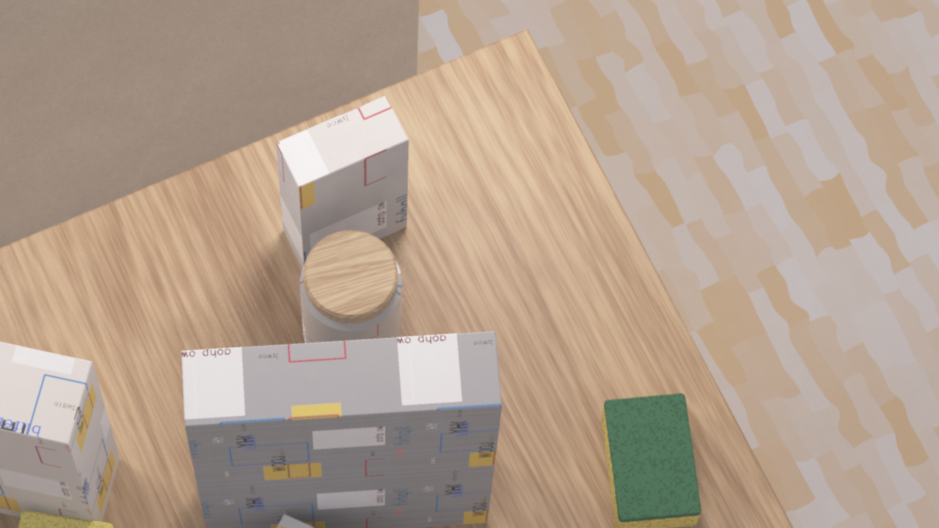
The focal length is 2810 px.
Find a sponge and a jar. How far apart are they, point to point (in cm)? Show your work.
Sponge: at (651, 462), depth ≈ 205.7 cm
Jar: at (351, 290), depth ≈ 200.3 cm
Difference in the image plane ≈ 25.1 cm
Depth difference = 205.7 − 200.3 = 5.4 cm
Straight-line distance = √(difference in the image plane² + depth difference²) = √(25.1² + 5.4²) = 25.7 cm
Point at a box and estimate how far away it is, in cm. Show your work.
Pixel: (345, 431)
Edges: (188, 446), (499, 426)
Size in the image = √((499 − 188)² + (446 − 426)²) = 312 px
Physical size ≈ 20.5 cm
Depth = focal length × physical size ÷ size in the image = 2810 × 20.5 ÷ 312 = 184.6 cm
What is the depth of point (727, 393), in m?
2.763
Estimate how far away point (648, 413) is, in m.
2.070
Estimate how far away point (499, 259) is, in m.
2.147
